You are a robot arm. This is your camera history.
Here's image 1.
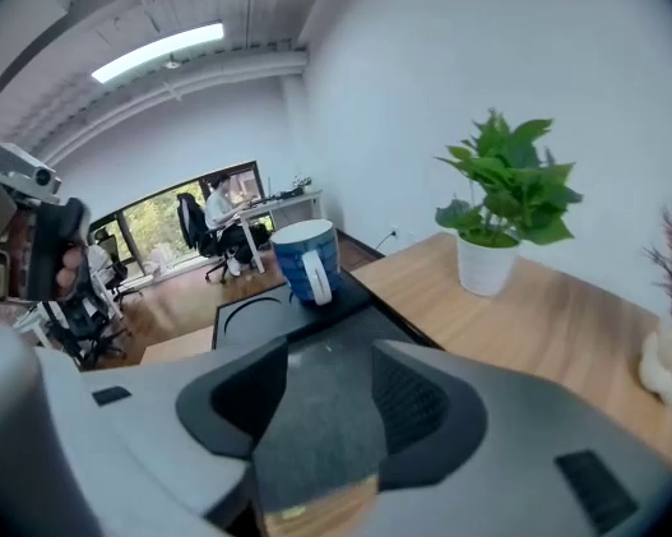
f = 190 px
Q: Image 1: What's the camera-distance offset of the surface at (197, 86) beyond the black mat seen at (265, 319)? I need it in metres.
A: 1.16 m
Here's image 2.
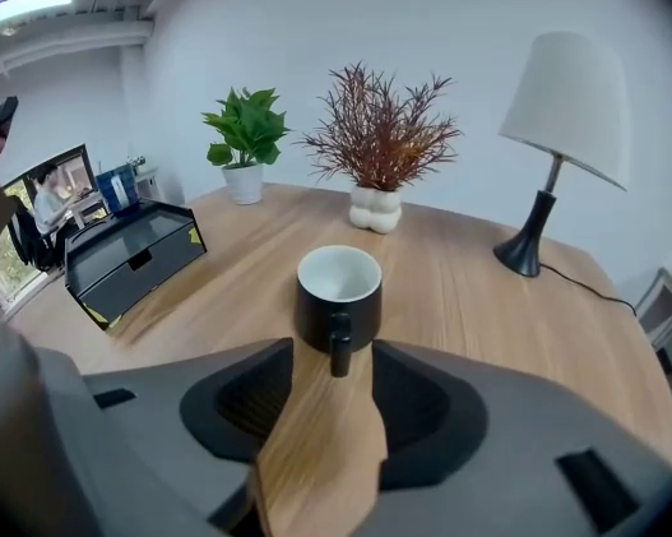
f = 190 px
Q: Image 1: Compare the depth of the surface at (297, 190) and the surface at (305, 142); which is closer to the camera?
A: the surface at (297, 190)
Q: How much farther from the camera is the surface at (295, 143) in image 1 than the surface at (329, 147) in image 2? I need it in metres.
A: 2.26 m
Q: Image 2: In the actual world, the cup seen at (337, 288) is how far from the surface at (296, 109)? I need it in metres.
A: 1.13 m
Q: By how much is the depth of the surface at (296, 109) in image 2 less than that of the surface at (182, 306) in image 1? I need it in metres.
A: 1.09 m
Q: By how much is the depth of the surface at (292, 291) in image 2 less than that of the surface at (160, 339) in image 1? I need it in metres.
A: 1.25 m
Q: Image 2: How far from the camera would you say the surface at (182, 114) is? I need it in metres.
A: 1.15 m
